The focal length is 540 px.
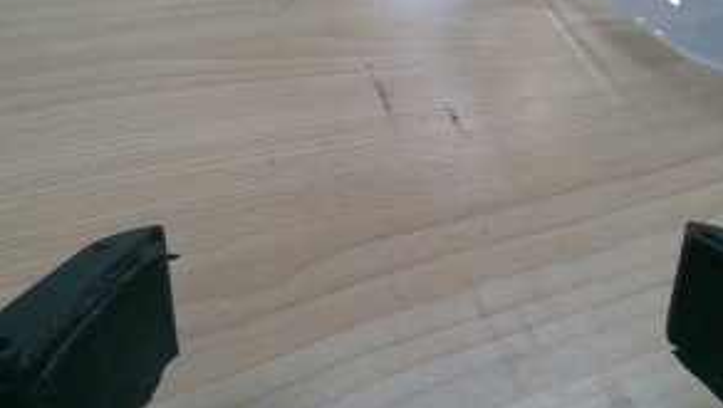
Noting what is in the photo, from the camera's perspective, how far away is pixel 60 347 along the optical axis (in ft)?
0.205

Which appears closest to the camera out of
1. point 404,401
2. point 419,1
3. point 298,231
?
point 404,401

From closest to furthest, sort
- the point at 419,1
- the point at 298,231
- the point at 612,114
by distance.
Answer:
the point at 298,231 < the point at 612,114 < the point at 419,1

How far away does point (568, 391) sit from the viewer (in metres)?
0.161

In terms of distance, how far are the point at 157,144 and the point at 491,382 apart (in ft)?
0.537

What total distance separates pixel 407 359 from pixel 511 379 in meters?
0.032

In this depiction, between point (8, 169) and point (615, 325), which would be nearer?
point (615, 325)

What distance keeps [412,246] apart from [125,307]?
13.1 cm

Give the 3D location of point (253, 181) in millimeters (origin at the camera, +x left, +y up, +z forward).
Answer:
(43, 9, 217)

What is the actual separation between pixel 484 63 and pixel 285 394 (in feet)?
0.640

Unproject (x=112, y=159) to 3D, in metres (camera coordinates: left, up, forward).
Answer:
(0.103, 0.018, 0.222)

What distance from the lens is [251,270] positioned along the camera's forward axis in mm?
188

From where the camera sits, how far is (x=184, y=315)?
0.575 ft

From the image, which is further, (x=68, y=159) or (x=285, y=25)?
(x=285, y=25)

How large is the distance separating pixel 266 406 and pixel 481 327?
73mm

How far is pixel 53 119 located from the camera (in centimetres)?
23.8

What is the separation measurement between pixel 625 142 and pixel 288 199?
5.96 inches

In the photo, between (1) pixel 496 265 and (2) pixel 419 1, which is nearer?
(1) pixel 496 265

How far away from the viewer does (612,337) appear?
174 mm

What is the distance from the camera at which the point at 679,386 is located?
0.534 ft

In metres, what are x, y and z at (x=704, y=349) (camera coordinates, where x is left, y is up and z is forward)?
(-0.060, -0.026, 0.093)

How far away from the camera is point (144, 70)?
0.264 metres

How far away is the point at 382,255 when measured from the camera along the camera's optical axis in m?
0.194
